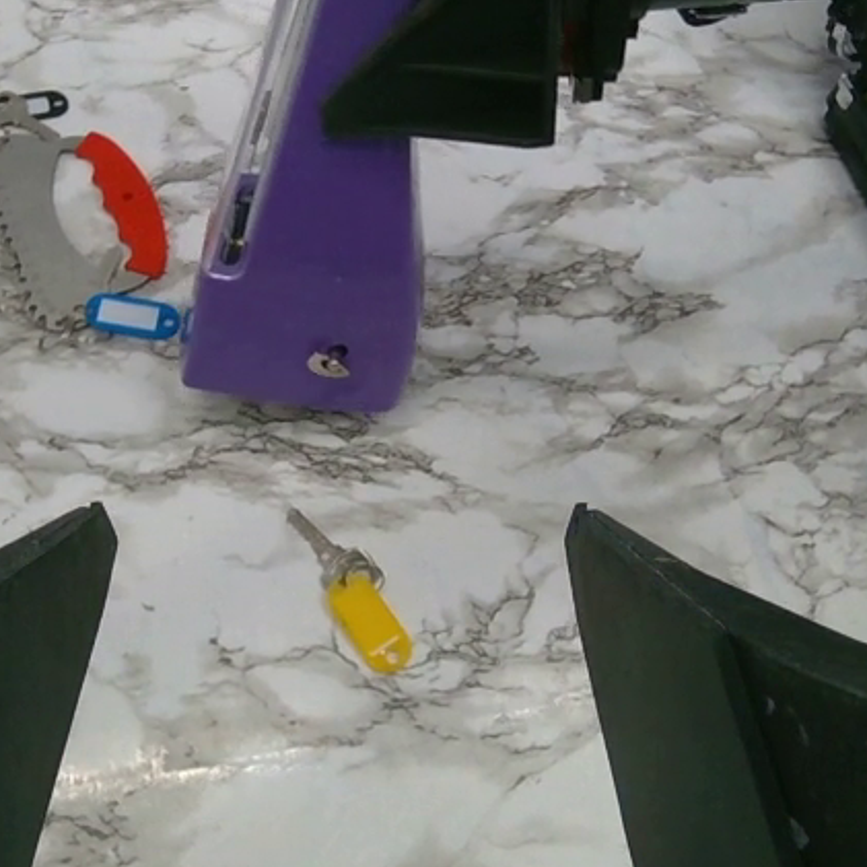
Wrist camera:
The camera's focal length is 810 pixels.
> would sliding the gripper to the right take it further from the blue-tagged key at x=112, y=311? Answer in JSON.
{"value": true}
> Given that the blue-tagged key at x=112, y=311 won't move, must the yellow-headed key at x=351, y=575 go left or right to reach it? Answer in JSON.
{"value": "left"}
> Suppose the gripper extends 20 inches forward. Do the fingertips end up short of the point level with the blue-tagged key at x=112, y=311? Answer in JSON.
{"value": false}
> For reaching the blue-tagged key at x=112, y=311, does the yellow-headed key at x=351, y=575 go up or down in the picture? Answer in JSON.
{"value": "up"}
